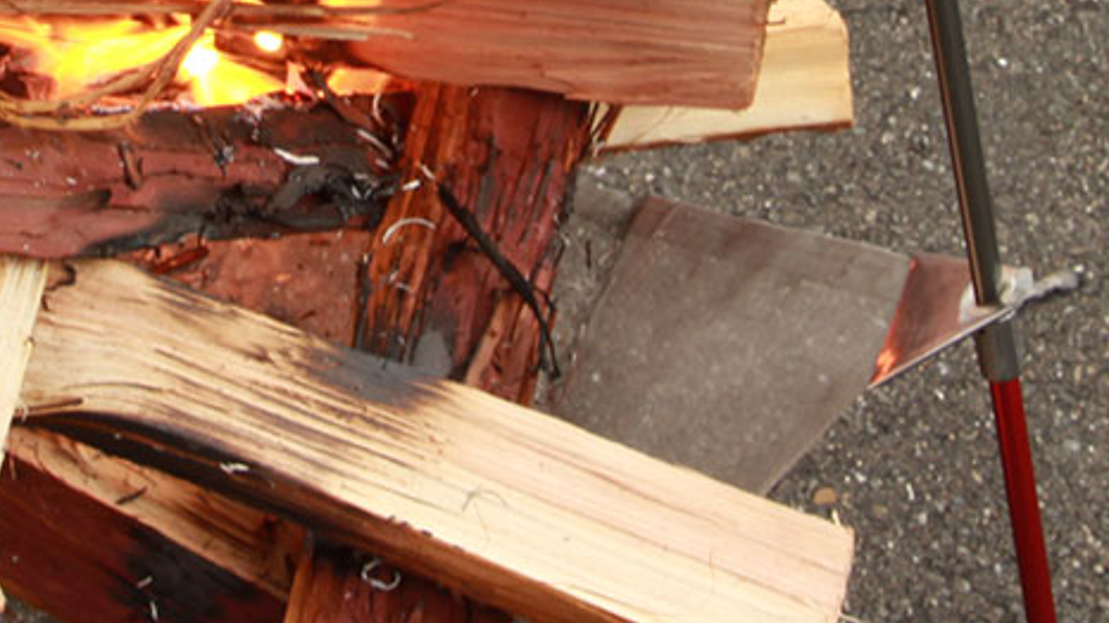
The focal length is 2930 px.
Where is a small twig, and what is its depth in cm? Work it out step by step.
Position in the image: (505, 272)
Edges: (436, 177), (558, 376)
Apparent size = sqrt((558 - 436)^2 + (376 - 177)^2) = 233 px
Physical size: about 6.8 cm
Depth = focal length * physical size / apparent size = 2930 * 6.8 / 233 = 85.5 cm
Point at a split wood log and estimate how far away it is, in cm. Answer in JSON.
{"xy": [289, 472], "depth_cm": 78.0}
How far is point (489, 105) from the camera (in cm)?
86.8
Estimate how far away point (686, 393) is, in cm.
91.8
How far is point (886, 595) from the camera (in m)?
1.052
